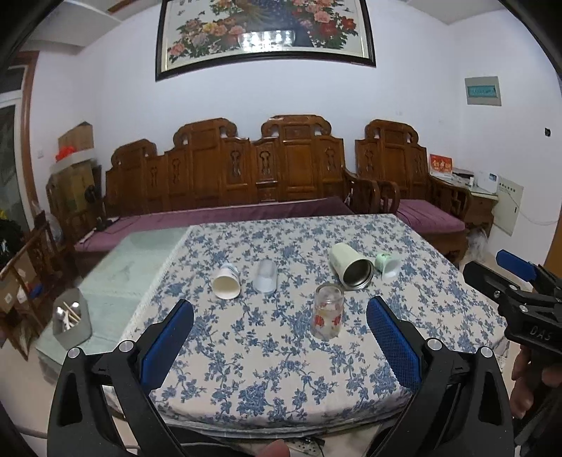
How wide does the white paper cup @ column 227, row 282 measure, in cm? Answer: Roughly 7.3 cm.
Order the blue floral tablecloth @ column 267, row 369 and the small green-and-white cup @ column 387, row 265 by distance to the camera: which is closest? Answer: The blue floral tablecloth.
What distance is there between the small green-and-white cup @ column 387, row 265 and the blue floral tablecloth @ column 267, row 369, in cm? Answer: Roughly 41.1 cm.
